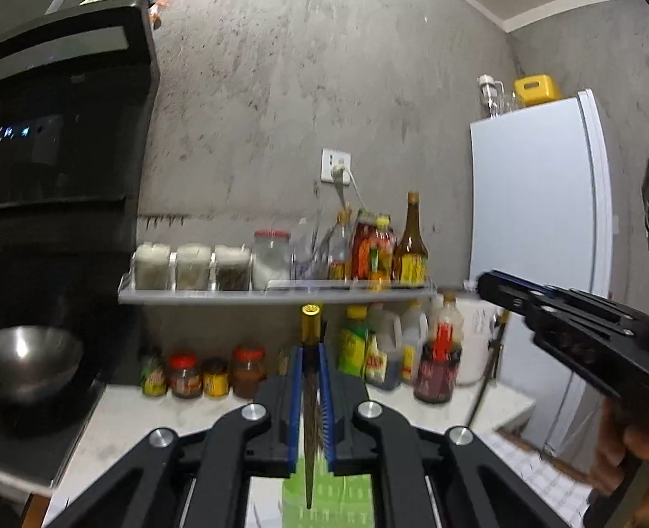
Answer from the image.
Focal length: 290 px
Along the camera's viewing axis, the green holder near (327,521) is 23.6 cm out.
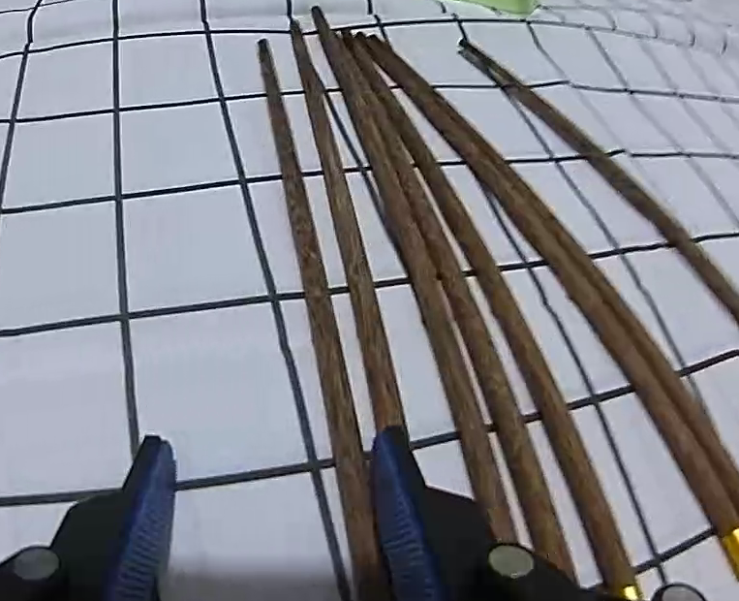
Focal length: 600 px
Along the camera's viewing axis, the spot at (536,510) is 13.1 cm out.
